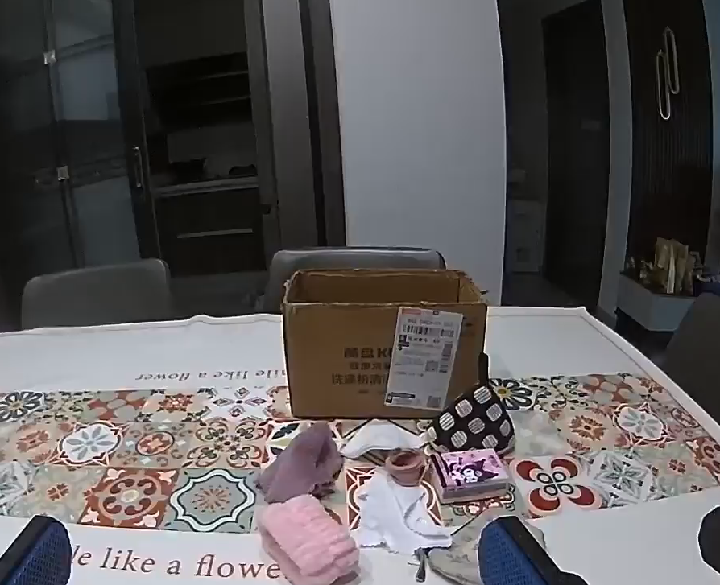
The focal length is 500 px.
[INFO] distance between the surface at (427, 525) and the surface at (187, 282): 3391mm
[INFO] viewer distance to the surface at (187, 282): 3517mm
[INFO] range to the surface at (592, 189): 3016mm
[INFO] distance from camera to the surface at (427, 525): 415mm
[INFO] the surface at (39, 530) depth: 78mm
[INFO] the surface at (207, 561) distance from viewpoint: 367mm
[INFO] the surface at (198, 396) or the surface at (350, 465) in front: the surface at (350, 465)
